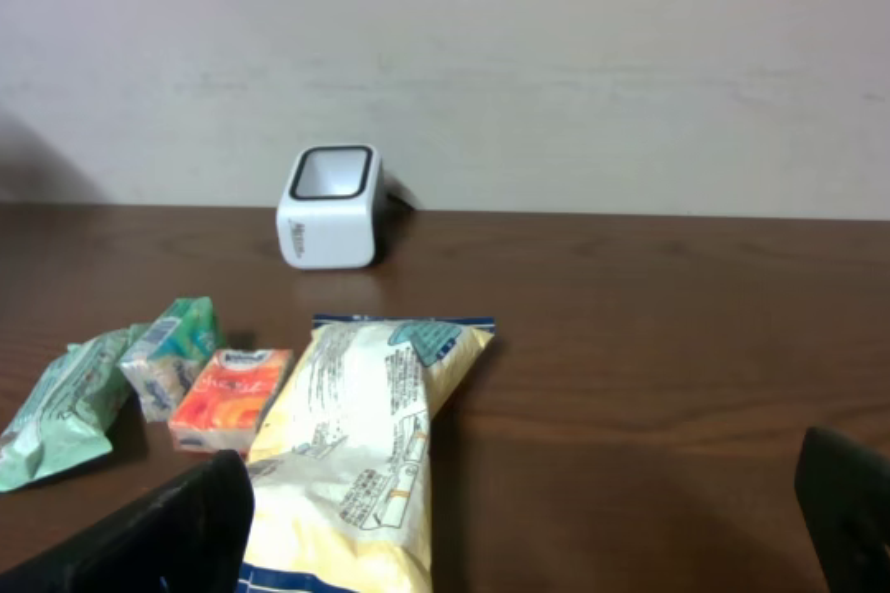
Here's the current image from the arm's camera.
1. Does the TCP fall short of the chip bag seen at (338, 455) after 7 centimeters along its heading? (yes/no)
yes
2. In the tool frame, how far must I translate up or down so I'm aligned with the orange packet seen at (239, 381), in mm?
115 millimeters down
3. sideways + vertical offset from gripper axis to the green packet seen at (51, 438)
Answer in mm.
253 millimeters to the left and 122 millimeters down
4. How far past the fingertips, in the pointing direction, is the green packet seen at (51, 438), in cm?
15.8 centimeters
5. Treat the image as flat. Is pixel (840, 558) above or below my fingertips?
below
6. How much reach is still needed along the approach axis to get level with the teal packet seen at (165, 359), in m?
0.204 meters
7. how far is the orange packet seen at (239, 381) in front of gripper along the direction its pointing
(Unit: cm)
20.4 centimeters
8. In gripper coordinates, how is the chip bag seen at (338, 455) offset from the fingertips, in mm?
85 millimeters to the left, 110 millimeters down and 133 millimeters forward
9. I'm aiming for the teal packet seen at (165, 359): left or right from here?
left
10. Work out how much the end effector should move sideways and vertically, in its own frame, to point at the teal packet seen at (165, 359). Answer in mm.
212 millimeters to the left and 99 millimeters down
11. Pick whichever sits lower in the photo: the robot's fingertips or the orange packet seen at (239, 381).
the robot's fingertips
